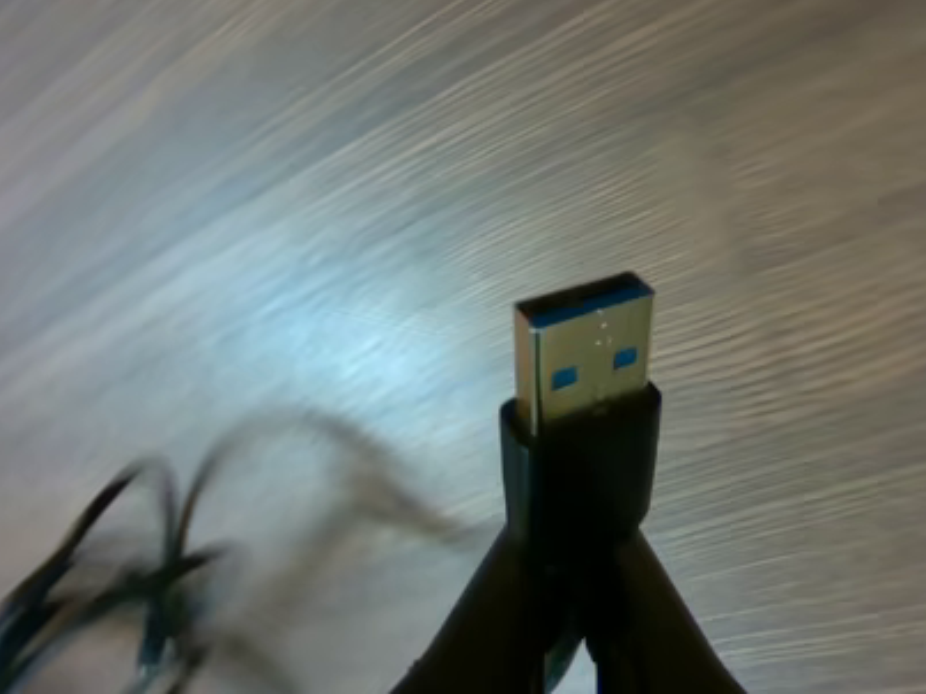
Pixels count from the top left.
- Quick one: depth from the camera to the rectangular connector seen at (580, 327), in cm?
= 7.3
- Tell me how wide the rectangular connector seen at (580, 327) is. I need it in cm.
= 1.4
